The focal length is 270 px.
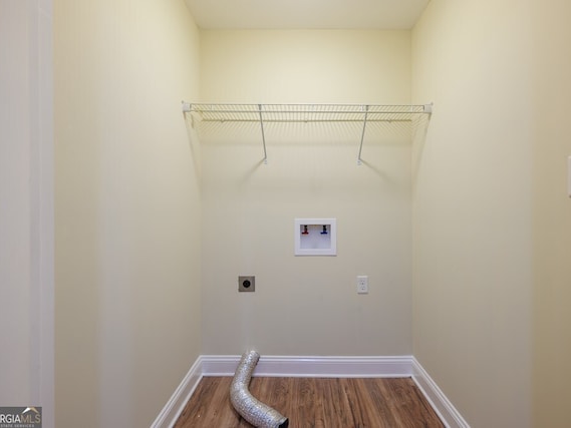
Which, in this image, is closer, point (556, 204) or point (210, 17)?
point (556, 204)

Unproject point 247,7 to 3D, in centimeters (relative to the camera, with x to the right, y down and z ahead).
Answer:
(-23, -129, 169)

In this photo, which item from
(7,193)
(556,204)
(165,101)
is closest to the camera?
(7,193)

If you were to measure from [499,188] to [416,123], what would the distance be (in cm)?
91

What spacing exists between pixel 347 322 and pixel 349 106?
4.94ft

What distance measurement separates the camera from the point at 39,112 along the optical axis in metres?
0.57

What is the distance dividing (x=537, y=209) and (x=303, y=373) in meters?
1.69

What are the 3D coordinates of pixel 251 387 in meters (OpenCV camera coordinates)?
(-0.22, 1.14, 1.77)

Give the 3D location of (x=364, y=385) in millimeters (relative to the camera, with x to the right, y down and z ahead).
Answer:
(537, 1152, 1765)

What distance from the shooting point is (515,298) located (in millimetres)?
958

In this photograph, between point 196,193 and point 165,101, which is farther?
point 196,193

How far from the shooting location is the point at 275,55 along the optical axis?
1881 millimetres

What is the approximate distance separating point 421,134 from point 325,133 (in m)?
0.63

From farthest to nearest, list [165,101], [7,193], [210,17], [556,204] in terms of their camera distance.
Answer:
1. [210,17]
2. [165,101]
3. [556,204]
4. [7,193]

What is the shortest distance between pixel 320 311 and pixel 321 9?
78.9 inches

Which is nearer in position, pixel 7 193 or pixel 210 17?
pixel 7 193

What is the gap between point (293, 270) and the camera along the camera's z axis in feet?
6.26

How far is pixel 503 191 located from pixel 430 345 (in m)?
1.09

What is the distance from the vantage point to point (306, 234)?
6.30 ft

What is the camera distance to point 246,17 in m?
1.78

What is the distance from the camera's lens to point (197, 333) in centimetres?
188

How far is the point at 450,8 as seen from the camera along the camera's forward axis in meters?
1.38

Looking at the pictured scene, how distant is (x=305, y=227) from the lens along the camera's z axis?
1921mm
